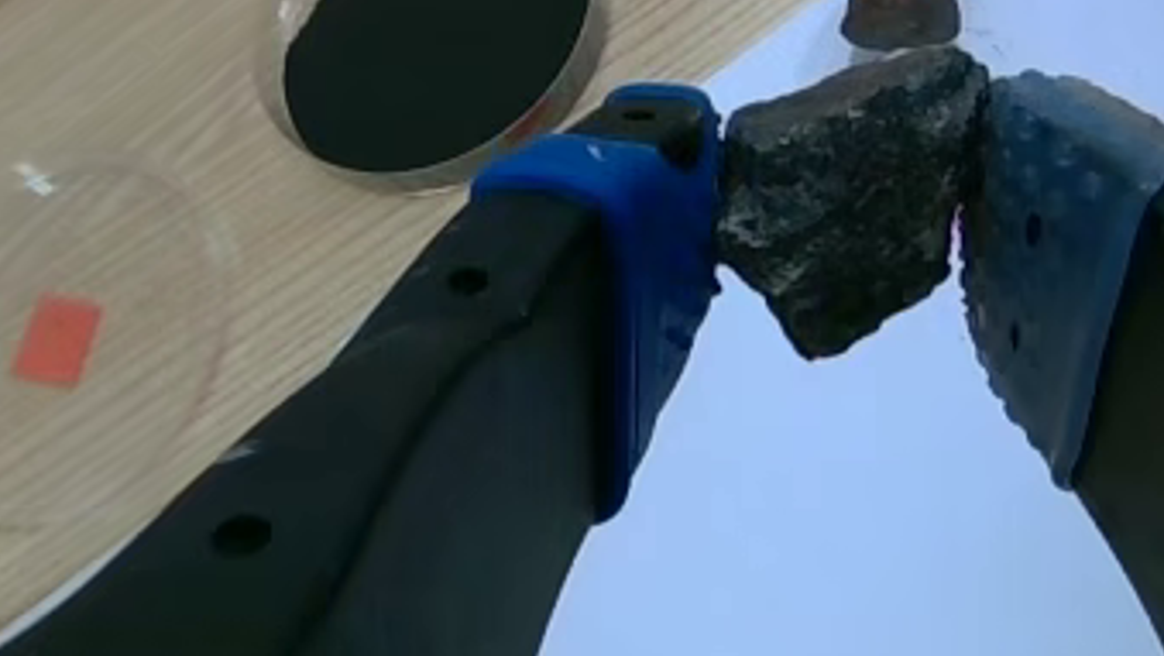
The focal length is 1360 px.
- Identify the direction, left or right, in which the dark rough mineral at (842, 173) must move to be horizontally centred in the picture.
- left
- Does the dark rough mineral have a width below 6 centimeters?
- yes
